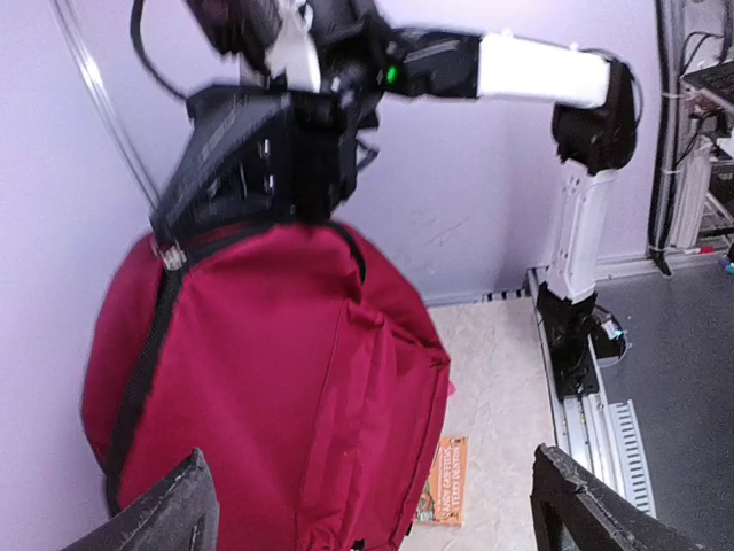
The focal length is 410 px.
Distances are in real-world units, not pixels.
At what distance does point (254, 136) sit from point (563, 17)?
567 millimetres

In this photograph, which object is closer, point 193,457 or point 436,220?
point 193,457

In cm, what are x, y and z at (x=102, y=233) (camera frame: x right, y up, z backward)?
(-50.5, 8.1, -65.5)

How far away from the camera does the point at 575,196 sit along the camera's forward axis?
1.481 ft

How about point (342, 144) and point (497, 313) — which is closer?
point (342, 144)

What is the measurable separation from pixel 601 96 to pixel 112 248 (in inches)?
32.23

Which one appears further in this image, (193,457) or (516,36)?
(516,36)

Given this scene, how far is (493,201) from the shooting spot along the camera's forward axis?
2.358ft

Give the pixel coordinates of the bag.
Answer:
(264, 379)

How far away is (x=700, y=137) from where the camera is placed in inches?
20.83

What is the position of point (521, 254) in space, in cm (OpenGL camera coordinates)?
(31.1, 4.5, -78.4)

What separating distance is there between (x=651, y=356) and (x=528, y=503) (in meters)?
0.325

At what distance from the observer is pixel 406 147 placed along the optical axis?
676 millimetres

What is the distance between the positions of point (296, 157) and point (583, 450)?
0.542 meters

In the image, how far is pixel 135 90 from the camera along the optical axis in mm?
646

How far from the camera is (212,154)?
0.168 m

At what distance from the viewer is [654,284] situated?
0.660 m

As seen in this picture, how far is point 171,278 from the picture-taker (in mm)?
171
